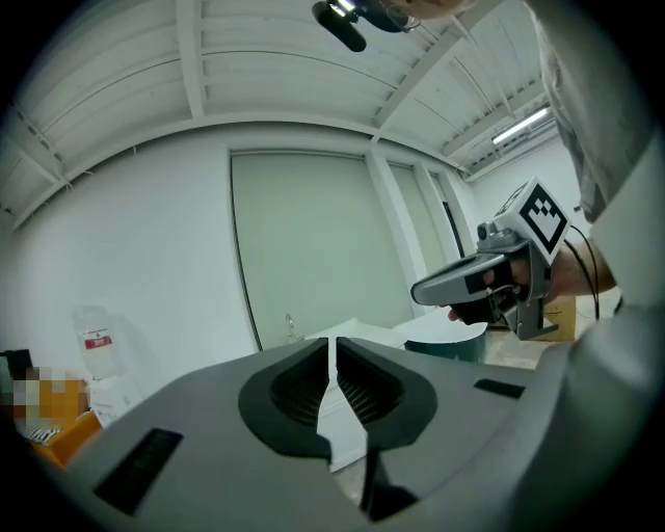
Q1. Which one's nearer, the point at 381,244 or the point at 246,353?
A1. the point at 246,353

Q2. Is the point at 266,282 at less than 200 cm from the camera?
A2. yep

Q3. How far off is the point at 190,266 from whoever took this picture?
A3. 82.8 cm

